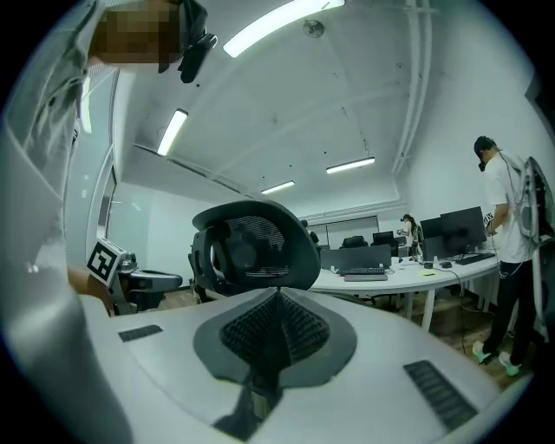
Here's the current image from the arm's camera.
1. Depth to the point at (397,216), please. I need it in meters. No need to be exact. Just the number.
3.2
2. the depth at the point at (232,166)? I need it in meters. No need to be exact. Just the number.
3.8
3. How much distance separates the camera from the point at (196,127)? I need it in meters. No need to be exact. Just the number.
2.2
4. What's the depth to the point at (179,194)? I need it in meters. No need to be exact. Just the number.
3.2
5. Looking at this photo, is the point at (319,194) or the point at (170,304) farther from where the picture was taken?
point at (319,194)
